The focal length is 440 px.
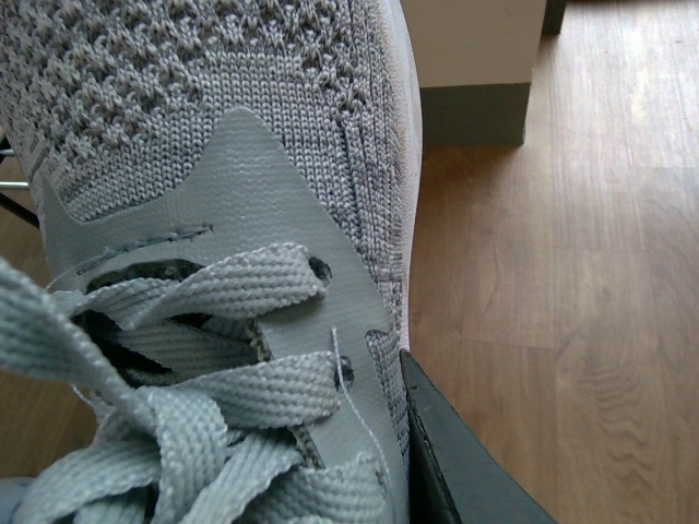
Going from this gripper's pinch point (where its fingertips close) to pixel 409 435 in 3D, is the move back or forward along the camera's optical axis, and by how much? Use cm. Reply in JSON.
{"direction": "back", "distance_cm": 2.7}

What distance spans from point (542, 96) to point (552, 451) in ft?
1.750

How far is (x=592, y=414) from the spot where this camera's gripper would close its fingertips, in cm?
48.3

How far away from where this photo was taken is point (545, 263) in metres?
0.567

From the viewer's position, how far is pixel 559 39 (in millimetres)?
749

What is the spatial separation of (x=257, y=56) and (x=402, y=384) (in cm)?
6.3

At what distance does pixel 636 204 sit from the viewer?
57.7 centimetres

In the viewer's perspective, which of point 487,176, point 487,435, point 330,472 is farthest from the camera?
point 487,176

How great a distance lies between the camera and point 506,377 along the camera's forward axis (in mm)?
515

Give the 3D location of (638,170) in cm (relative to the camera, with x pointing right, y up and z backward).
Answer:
(40.0, 13.4, -59.8)

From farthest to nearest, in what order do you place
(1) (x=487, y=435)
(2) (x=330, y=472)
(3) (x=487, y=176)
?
(3) (x=487, y=176) → (1) (x=487, y=435) → (2) (x=330, y=472)

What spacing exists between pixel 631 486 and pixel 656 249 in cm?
28.6

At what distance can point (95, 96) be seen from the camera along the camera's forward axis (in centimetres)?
7.7

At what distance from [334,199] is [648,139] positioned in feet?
2.326

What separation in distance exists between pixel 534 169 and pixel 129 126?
648mm

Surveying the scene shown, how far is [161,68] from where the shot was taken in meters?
0.074

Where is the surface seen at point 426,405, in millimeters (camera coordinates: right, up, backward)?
(13, -24, -74)

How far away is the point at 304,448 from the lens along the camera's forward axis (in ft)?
0.212

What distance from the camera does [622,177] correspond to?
0.598 meters

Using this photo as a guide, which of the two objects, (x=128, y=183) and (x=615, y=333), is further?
(x=615, y=333)

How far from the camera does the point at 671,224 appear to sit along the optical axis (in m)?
0.555

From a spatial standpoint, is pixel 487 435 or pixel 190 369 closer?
pixel 190 369

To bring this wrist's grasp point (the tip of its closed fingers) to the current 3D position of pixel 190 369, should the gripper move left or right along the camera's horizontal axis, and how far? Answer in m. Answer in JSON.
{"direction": "left", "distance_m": 0.034}

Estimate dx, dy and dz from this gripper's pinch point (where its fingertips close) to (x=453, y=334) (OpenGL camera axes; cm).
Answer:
(12.3, -6.3, -44.9)

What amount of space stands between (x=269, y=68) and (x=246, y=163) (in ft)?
0.060

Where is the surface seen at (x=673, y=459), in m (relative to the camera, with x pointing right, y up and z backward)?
(0.337, -0.200, -0.449)
